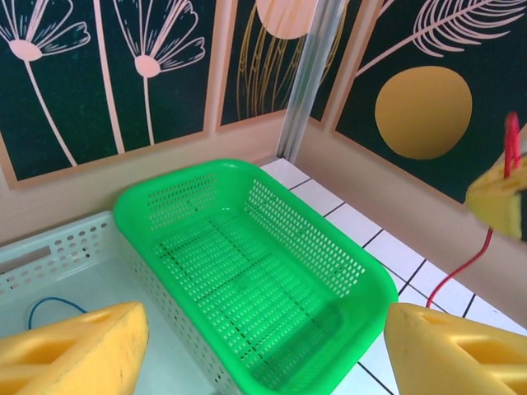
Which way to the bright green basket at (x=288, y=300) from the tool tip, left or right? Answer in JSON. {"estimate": "right"}
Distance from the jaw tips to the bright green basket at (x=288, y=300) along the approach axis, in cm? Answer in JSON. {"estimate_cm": 31.1}
